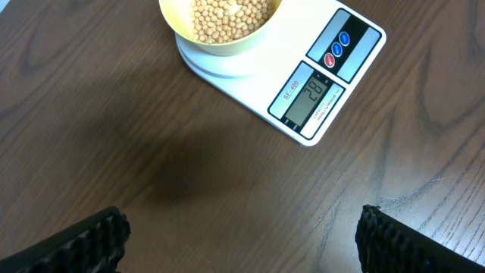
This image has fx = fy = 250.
Aligning the claw with the bowl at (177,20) in the tool frame takes 6.3 cm left and 6.9 cm up.
The up/down offset of the scale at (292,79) from the tool axis, in the gripper's frame, is 1.2 cm up.
Your fingertips get to the red button if you move the hand 9.0 cm right, 3.3 cm up and 20.0 cm forward.
Only counting the approach direction, the scale is forward of the fingertip plane by 18.8 cm.
Ignoring sideways offset, the bowl is ahead of the fingertips along the approach axis by 18.8 cm.
